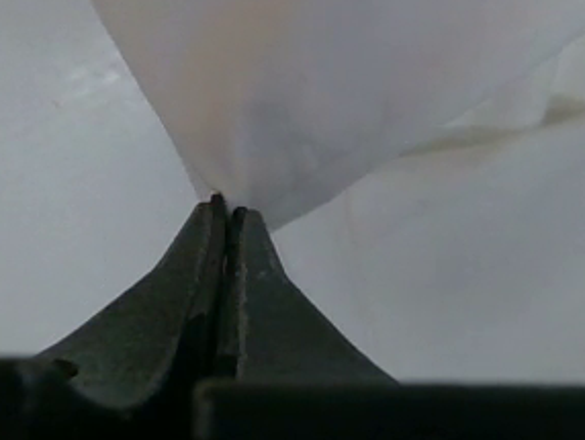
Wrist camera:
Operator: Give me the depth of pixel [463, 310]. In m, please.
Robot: Roughly 0.304 m
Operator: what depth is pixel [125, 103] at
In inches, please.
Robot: Roughly 9.4 in
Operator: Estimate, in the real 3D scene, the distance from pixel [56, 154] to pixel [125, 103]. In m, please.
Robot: Roughly 0.028 m
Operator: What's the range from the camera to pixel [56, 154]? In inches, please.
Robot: Roughly 9.7 in
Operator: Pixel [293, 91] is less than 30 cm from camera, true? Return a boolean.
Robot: True
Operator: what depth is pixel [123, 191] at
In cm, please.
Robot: Roughly 25.6 cm
